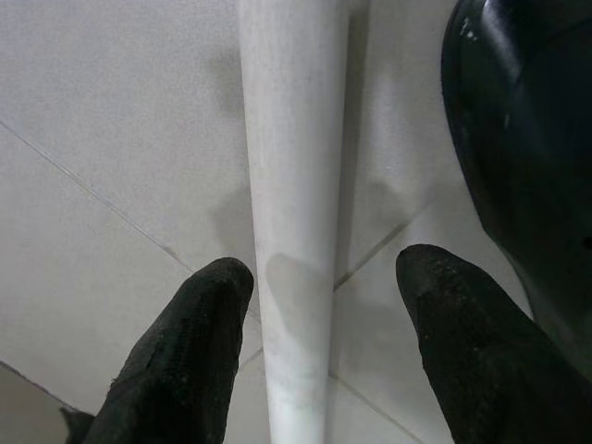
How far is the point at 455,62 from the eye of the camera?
0.10m

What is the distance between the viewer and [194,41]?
120 mm

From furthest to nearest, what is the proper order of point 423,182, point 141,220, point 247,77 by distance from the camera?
point 141,220 → point 423,182 → point 247,77

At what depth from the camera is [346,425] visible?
9.17 inches

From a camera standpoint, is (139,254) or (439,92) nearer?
(439,92)

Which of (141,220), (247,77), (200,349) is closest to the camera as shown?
(200,349)

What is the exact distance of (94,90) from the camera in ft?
0.45

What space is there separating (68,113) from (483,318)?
15.7 cm

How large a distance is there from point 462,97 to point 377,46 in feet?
0.09

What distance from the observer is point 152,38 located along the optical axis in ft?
0.40

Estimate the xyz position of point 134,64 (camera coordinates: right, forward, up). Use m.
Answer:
(-0.057, 0.128, 0.055)

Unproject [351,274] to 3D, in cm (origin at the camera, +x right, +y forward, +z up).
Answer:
(2.2, 16.5, -2.2)

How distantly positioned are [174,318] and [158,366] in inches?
0.42

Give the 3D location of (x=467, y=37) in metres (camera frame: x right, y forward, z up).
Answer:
(0.043, 0.097, 0.049)

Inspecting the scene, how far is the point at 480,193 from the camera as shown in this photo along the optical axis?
4.61 inches

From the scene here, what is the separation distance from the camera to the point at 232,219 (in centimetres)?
16.5

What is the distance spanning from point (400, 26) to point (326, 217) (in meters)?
0.06

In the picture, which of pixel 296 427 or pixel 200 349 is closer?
pixel 200 349

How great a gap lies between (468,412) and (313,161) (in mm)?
71

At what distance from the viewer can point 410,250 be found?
3.80 inches

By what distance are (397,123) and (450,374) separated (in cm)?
7.9

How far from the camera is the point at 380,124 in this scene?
0.12 meters

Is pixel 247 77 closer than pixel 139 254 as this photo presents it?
Yes
